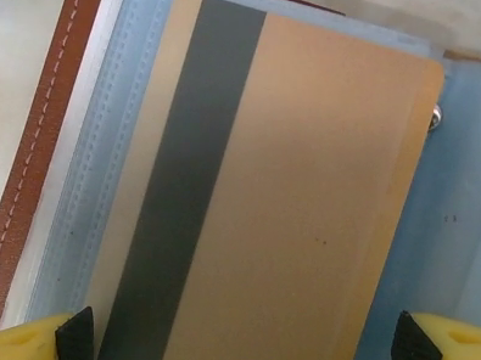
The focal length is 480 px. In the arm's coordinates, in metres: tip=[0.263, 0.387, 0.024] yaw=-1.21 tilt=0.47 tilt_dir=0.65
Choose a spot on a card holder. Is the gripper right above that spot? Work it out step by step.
Card holder: pixel (32, 176)
Going straight down, the gripper lands at: (242, 337)
Error right in the picture ≈ -0.045 m
Error up in the picture ≈ 0.031 m
Picture right, in the arm's axes = (cos(yaw), sin(yaw)) = (cos(-1.21), sin(-1.21)) = (0.353, -0.936)
Picture up, in the arm's axes = (-sin(yaw), cos(yaw)) = (0.936, 0.353)
Move = error right × picture right + error up × picture up = -0.045 × (0.353, -0.936) + 0.031 × (0.936, 0.353) = (0.013, 0.053) m
Target = tip + move = (0.263, 0.387) + (0.013, 0.053) = (0.276, 0.440) m
Length of the move = √(0.013² + 0.053²) = 0.055 m
Lined up (within 0.02 m)? 0.055 ≥ 0.02, so no
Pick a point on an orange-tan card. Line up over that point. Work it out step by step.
Orange-tan card: pixel (312, 225)
Going straight down, the gripper lands at: (242, 337)
Error right in the picture ≈ 0.014 m
Error up in the picture ≈ 0.023 m
Picture right, in the arm's axes = (cos(yaw), sin(yaw)) = (cos(-1.21), sin(-1.21)) = (0.353, -0.936)
Picture up, in the arm's axes = (-sin(yaw), cos(yaw)) = (0.936, 0.353)
Move = error right × picture right + error up × picture up = 0.014 × (0.353, -0.936) + 0.023 × (0.936, 0.353) = (0.026, -0.005) m
Target = tip + move = (0.263, 0.387) + (0.026, -0.005) = (0.289, 0.382) m
Length of the move = √(0.026² + (-0.005)²) = 0.026 m
Lined up to begin with (within 0.02 m)? 0.026 ≥ 0.02, so no
